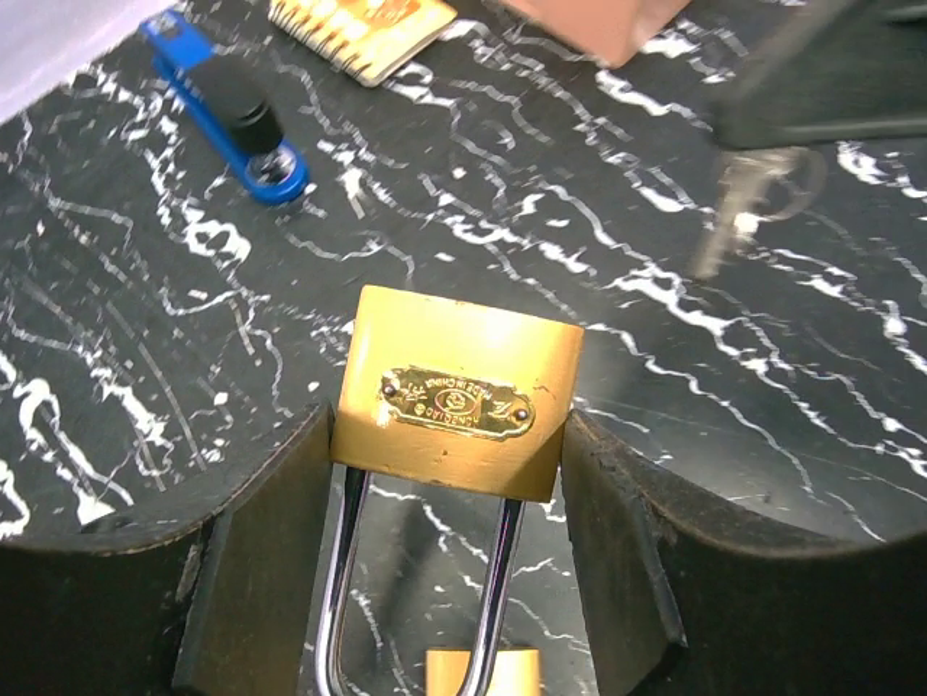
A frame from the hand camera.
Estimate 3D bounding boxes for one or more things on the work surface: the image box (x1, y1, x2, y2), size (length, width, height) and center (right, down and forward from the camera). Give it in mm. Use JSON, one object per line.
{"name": "blue stapler", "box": [140, 10, 310, 204], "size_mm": [141, 36, 59], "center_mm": [-145, -149, 332]}

